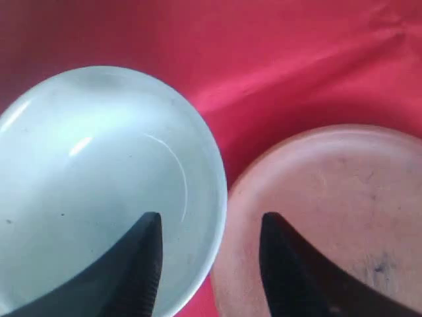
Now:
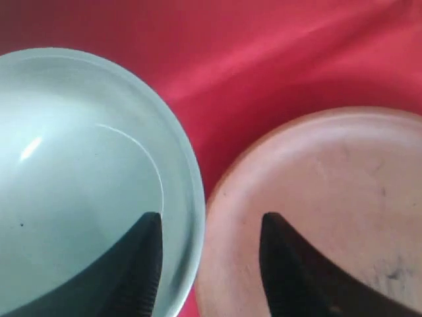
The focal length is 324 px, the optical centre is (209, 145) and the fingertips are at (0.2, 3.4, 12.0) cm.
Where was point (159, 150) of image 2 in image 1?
[187, 153]
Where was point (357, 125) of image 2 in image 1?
[354, 140]
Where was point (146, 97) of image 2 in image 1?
[182, 108]
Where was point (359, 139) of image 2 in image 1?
[355, 152]
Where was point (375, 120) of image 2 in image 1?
[369, 136]
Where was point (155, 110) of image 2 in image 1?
[188, 119]
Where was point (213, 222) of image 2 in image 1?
[229, 217]
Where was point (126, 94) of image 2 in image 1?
[165, 105]
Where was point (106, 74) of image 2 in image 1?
[151, 88]
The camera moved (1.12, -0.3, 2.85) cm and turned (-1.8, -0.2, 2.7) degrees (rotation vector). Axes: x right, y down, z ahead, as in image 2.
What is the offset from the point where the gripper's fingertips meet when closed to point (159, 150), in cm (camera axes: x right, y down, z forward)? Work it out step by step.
Match in image 1: (187, 153)
Lens distortion: small
Corrected for the turn = (187, 153) rotated by (1.8, 0.2, -2.7) degrees = (188, 144)
Disparity in x = 188 - 159 = 29 px
Pixels from centre = 188 - 209 = -21 px
Depth = (focal length × move right - pixels from centre × move ahead) / disparity = (324 × 1.12 - (-21) × 2.85) / 29 = (362.88 - (-59.85)) / 29 = 422.73 / 29 = 14.6 cm
Right of the camera = (x - centre x) × depth / focal length = (159 - 209) × 14.6 / 324 = -2.3 cm
Down from the camera = (y - centre y) × depth / focal length = (150 - 145) × 14.6 / 324 = 0.2 cm
From the fingertips = (right, down, depth) - fingertips = (-2.3, 0.2, 14.6) - (0.2, 3.4, 12.0) = (-2.5, -3.2, 2.6) cm
Would closing now pinch that exact spot? no
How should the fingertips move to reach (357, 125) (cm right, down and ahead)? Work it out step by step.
Match in image 1: (354, 140)
Lens distortion: small
Corrected for the turn = (354, 140) rotated by (1.8, 0.2, -2.7) degrees = (355, 123)
Disparity in x = 355 - 357 = -2 px, too small to triangulate
Depth by eye ≈ 15.0 cm
Right of the camera = (x - centre x) × depth / focal length = (357 - 209) × 15.0 / 324 = 6.9 cm
Down from the camera = (y - centre y) × depth / focal length = (125 - 145) × 15.0 / 324 = -0.9 cm
From the fingertips = (right, down, depth) - fingertips = (6.9, -0.9, 15.0) - (0.2, 3.4, 12.0) = (6.7, -4.3, 3.0) cm
Would closing now pinch that exact spot? no
